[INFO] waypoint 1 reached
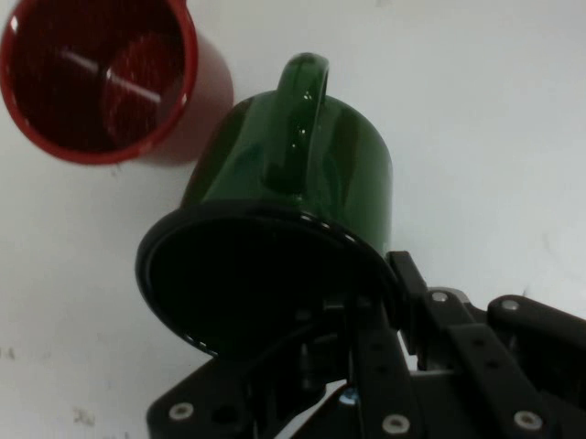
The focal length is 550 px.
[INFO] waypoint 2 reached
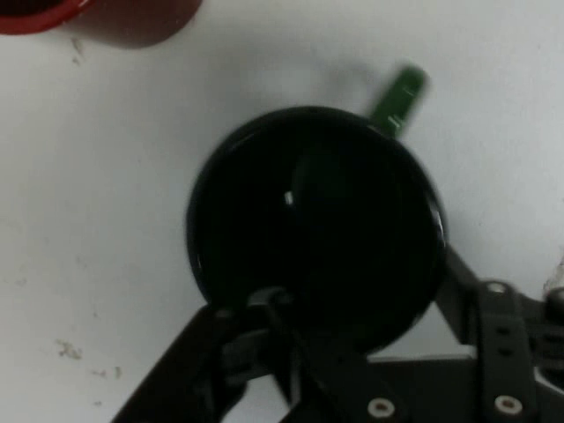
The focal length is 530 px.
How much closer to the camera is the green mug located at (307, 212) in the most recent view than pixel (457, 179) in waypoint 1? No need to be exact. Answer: 7 cm.
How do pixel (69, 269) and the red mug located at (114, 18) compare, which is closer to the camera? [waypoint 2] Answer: The red mug located at (114, 18).
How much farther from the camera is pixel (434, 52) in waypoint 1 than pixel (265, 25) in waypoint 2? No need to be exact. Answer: 7 cm.
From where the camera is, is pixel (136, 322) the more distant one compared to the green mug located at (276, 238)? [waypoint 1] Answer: Yes.
